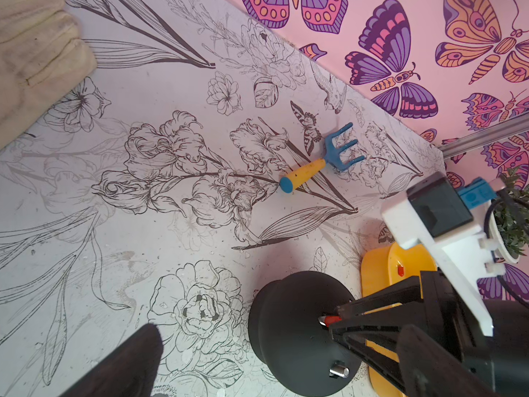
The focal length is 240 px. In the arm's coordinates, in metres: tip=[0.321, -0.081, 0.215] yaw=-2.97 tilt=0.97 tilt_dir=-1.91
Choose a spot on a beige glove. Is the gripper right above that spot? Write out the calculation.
Beige glove: at (18, 56)
Spot straight below the gripper: (167, 310)
Offset right in the picture ≈ -0.159 m
Offset up in the picture ≈ 0.208 m
Picture right, in the arm's axes = (cos(yaw), sin(yaw)) = (cos(-2.97), sin(-2.97)) = (-0.985, -0.171)
Picture up, in the arm's axes = (-sin(yaw), cos(yaw)) = (0.171, -0.985)
Move = offset right · picture right + offset up · picture up = -0.159 · (-0.985, -0.171) + 0.208 · (0.171, -0.985) = (0.192, -0.178) m
New position = tip + move = (0.321, -0.081) + (0.192, -0.178) = (0.513, -0.259) m
Distance to move = √(0.192² + (-0.178)²) = 0.262 m
Lined up (within 0.02 m)? 0.262 ≥ 0.02, so no
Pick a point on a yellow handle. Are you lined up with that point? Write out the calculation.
Yellow handle: at (298, 177)
Spot straight below the gripper: (167, 310)
Offset right in the picture ≈ 0.157 m
Offset up in the picture ≈ 0.171 m
Picture right, in the arm's axes = (cos(yaw), sin(yaw)) = (cos(-2.97), sin(-2.97)) = (-0.985, -0.171)
Picture up, in the arm's axes = (-sin(yaw), cos(yaw)) = (0.171, -0.985)
Move = offset right · picture right + offset up · picture up = 0.157 · (-0.985, -0.171) + 0.171 · (0.171, -0.985) = (-0.125, -0.195) m
New position = tip + move = (0.321, -0.081) + (-0.125, -0.195) = (0.196, -0.276) m
Distance to move = √((-0.125)² + (-0.195)²) = 0.232 m
Lined up (within 0.02 m)? 0.232 ≥ 0.02, so no
